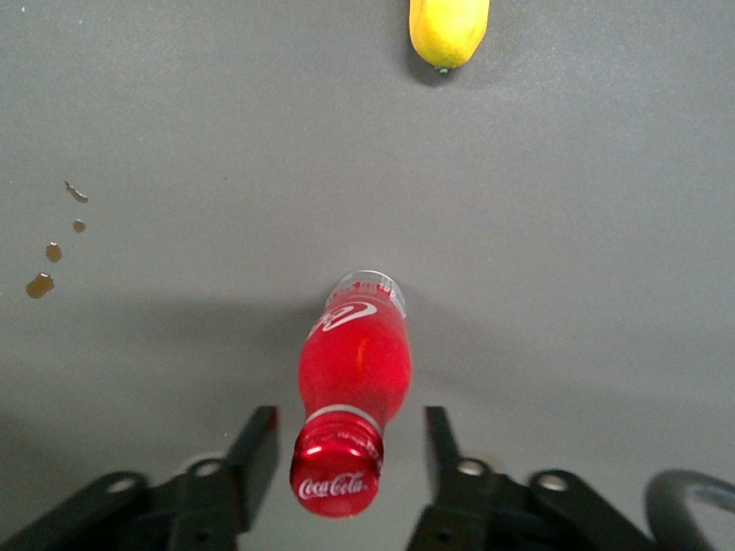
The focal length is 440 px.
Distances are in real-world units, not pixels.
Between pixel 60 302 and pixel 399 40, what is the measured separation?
292mm

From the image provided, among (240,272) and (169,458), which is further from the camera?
(169,458)

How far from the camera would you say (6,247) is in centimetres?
30.3

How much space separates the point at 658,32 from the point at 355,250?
23.2 cm

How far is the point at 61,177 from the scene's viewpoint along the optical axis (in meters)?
0.293

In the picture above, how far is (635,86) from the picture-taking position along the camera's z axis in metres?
0.276

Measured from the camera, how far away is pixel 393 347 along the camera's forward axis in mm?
193

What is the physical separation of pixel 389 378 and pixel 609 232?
0.206 m

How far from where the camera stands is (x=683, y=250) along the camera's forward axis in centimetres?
29.7

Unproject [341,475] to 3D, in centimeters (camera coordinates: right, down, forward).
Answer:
(-0.9, 5.7, 12.6)

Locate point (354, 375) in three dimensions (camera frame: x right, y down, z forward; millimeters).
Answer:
(-7, 37, 164)

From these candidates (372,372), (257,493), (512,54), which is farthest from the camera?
(512,54)

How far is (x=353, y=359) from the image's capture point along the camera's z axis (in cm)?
17.3

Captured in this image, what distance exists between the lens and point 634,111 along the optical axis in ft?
0.915

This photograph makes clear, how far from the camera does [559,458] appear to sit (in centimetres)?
33.1

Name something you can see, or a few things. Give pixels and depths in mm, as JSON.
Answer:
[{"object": "coke bottle", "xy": [349, 385], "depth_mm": 159}]

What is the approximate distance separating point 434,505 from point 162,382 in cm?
29.3
